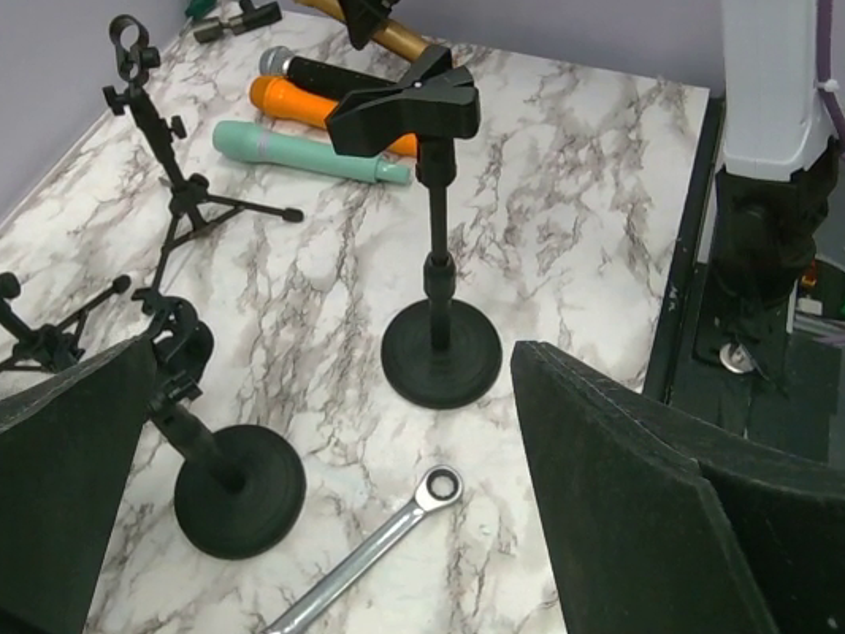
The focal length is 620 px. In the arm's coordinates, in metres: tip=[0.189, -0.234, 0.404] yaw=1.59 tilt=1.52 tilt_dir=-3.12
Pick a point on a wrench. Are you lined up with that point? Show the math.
Wrench: at (441, 487)
Where the gripper would land if lowered vertically: (410, 617)
Offset right in the picture ≈ 0.030 m
Offset up in the picture ≈ 0.094 m
Picture right, in the arm's axes = (cos(yaw), sin(yaw)) = (cos(1.59), sin(1.59)) = (-0.019, 1.000)
Picture up, in the arm's axes = (-sin(yaw), cos(yaw)) = (-1.000, -0.019)
Move = offset right × picture right + offset up × picture up = 0.030 × (-0.019, 1.000) + 0.094 × (-1.000, -0.019) = (-0.095, 0.028) m
Goal = tip + move = (0.189, -0.234) + (-0.095, 0.028) = (0.094, -0.206) m
Length of the move = √((-0.095)² + 0.028²) = 0.099 m
Lined up (within 0.02 m)? 0.099 ≥ 0.02, so no
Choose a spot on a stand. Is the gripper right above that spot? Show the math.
Stand: at (441, 344)
Where the gripper would land if lowered vertically: (410, 617)
Offset right in the picture ≈ 0.039 m
Offset up in the picture ≈ 0.210 m
Picture right, in the arm's axes = (cos(yaw), sin(yaw)) = (cos(1.59), sin(1.59)) = (-0.019, 1.000)
Picture up, in the arm's axes = (-sin(yaw), cos(yaw)) = (-1.000, -0.019)
Move = offset right × picture right + offset up × picture up = 0.039 × (-0.019, 1.000) + 0.210 × (-1.000, -0.019) = (-0.211, 0.035) m
Goal = tip + move = (0.189, -0.234) + (-0.211, 0.035) = (-0.022, -0.199) m
Length of the move = √((-0.211)² + 0.035²) = 0.214 m
Lined up (within 0.02 m)? 0.214 ≥ 0.02, so no
